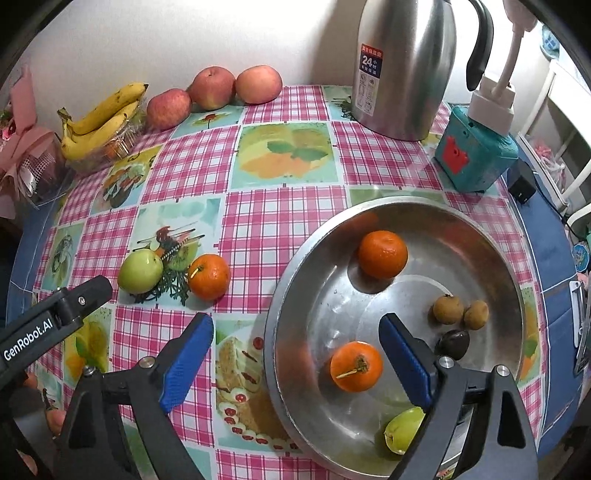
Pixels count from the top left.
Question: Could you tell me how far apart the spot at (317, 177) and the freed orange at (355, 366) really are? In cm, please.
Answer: ~18.4 centimeters

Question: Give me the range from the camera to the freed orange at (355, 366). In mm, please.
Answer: ~130 millimeters

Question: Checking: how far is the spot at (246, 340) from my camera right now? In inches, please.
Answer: ~6.7 inches

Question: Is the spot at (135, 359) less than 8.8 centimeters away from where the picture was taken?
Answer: no

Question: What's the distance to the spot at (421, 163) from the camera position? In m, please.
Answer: ~0.236 meters

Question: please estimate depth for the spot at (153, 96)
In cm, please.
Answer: ~30.1 centimeters

